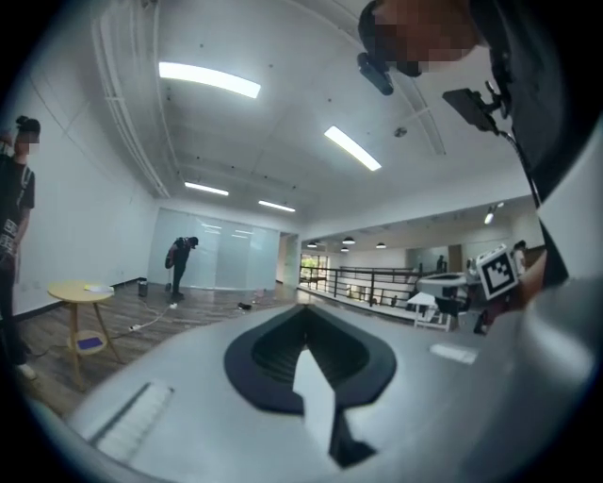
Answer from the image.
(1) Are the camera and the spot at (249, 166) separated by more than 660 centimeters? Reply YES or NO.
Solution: NO
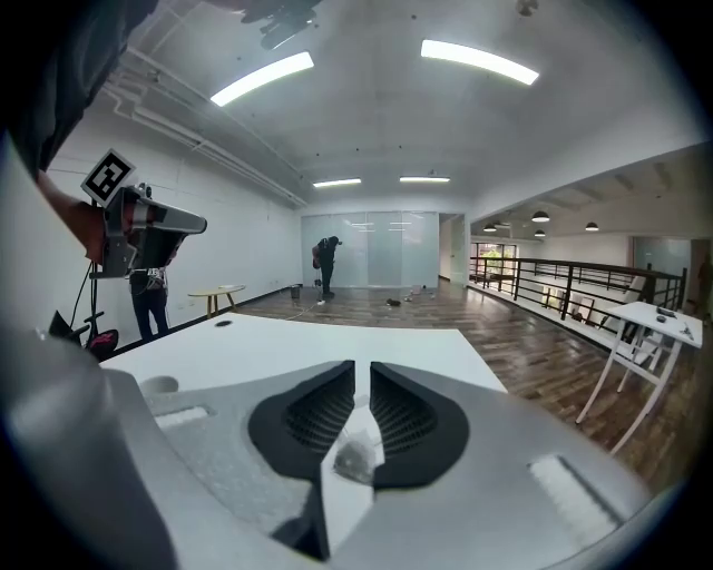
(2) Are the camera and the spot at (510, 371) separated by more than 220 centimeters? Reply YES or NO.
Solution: NO
